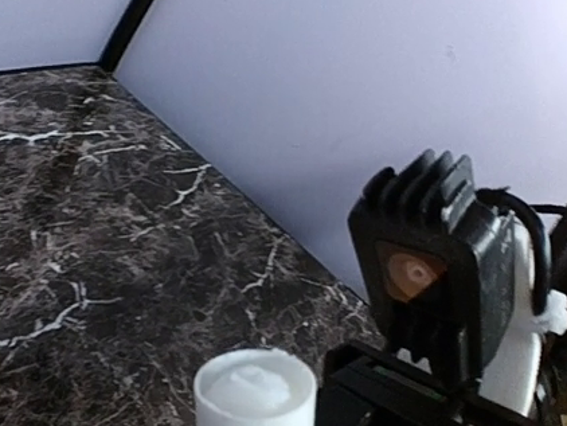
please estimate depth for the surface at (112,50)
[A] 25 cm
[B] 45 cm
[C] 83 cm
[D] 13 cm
[C]
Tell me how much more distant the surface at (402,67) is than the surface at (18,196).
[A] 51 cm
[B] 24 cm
[B]
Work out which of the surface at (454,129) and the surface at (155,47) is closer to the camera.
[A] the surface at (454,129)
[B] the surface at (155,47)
[A]
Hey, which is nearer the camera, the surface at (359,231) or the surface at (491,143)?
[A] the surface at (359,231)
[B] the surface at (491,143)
[A]
